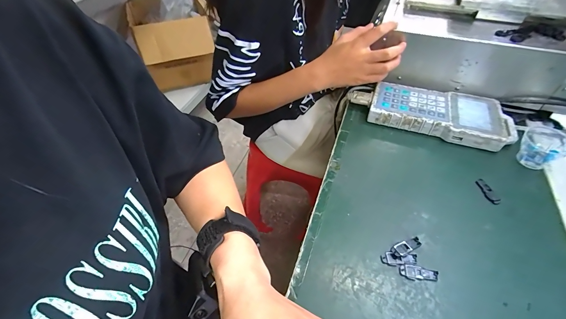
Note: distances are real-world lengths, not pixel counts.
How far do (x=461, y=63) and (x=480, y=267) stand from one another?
323 millimetres

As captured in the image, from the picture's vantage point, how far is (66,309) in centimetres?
16.8

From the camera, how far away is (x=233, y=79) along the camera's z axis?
1.762 ft

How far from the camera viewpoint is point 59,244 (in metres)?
0.167

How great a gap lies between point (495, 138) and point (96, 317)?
20.11 inches

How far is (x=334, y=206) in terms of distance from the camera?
36.2 centimetres

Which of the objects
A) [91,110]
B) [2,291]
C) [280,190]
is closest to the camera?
[2,291]

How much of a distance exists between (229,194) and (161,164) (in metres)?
0.078

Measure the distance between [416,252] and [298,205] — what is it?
884 millimetres

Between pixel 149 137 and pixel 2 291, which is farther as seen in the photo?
pixel 149 137

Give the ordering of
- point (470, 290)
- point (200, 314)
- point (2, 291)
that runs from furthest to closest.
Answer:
1. point (470, 290)
2. point (200, 314)
3. point (2, 291)

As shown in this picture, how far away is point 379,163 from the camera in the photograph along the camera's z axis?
40.7 cm

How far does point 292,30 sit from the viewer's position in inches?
20.33

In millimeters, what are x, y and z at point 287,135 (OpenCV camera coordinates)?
(11, -60, 684)

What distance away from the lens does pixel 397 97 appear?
1.544 feet

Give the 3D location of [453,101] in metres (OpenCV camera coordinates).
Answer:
(0.287, -0.098, 0.456)

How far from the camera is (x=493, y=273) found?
12.01 inches

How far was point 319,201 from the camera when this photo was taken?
36.8cm

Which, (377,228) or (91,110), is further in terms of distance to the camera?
(377,228)

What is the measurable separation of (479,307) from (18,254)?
0.388 meters

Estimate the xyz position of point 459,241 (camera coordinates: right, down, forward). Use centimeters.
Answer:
(21.1, 9.8, 32.4)

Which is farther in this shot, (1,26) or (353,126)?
(353,126)
